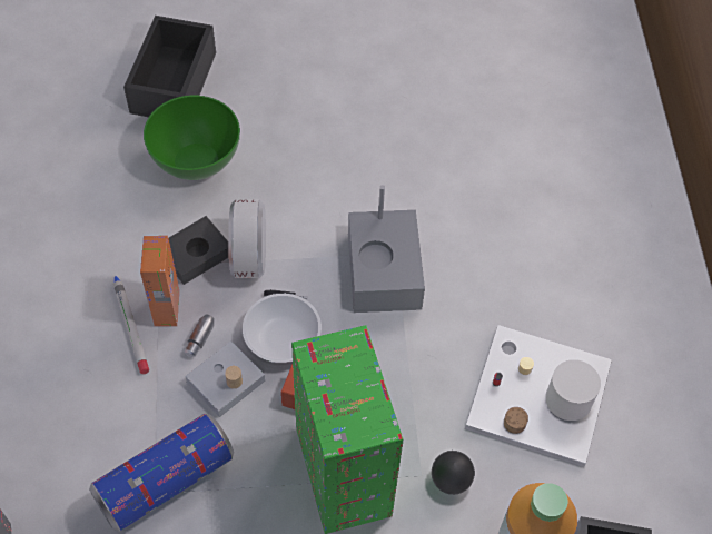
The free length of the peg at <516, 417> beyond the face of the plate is 1.3 centimeters.
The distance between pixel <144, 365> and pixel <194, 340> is 5.7 centimeters.
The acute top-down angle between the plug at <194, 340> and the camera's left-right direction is 68°.
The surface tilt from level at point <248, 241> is 38°.
